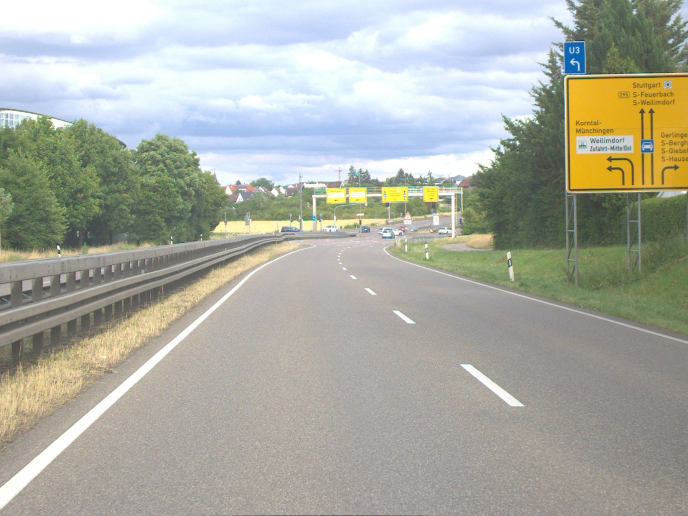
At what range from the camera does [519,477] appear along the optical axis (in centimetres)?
916

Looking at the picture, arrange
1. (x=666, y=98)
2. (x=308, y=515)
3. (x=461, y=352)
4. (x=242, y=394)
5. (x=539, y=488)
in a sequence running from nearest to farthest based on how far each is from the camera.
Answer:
(x=308, y=515) → (x=539, y=488) → (x=242, y=394) → (x=461, y=352) → (x=666, y=98)

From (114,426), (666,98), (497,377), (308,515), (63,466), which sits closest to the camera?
(308,515)

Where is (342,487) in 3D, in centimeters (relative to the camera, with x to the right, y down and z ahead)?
(-1, 136, 878)

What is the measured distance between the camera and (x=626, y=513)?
802 cm

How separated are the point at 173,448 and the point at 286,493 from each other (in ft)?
6.64

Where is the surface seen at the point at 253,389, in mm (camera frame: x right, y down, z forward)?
(-880, 1267, 14297)

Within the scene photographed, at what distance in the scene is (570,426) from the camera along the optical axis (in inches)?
459

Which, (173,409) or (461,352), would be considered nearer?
(173,409)

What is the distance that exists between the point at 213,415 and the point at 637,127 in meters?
30.8

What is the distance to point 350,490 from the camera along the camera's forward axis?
28.8ft

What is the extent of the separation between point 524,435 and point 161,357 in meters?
7.35

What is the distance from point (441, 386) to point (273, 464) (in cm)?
518

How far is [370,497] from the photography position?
8.45 metres

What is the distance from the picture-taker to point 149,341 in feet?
63.1

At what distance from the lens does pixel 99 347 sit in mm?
17932

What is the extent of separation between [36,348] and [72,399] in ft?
12.0

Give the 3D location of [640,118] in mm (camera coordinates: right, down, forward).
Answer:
(8256, -3869, 41230)

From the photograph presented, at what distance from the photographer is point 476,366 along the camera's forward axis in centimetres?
1678

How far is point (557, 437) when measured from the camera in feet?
36.5

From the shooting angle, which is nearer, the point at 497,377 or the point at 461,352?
the point at 497,377

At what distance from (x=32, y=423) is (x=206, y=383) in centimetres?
358

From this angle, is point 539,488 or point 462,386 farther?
point 462,386
